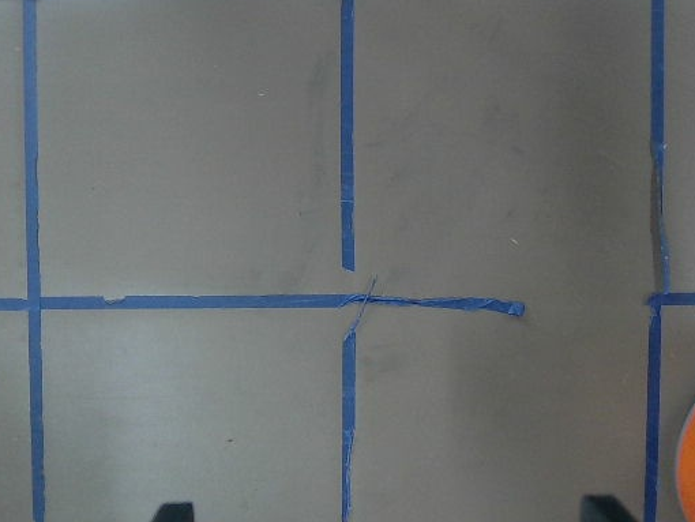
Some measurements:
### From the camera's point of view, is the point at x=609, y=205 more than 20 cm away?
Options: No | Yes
Yes

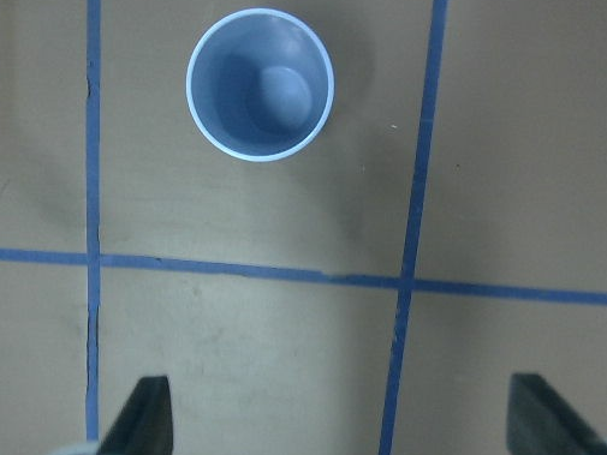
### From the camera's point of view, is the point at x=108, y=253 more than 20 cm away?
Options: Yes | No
Yes

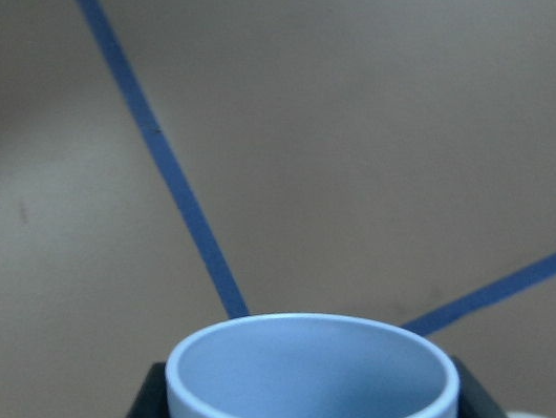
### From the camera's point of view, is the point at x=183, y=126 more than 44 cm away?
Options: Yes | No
No

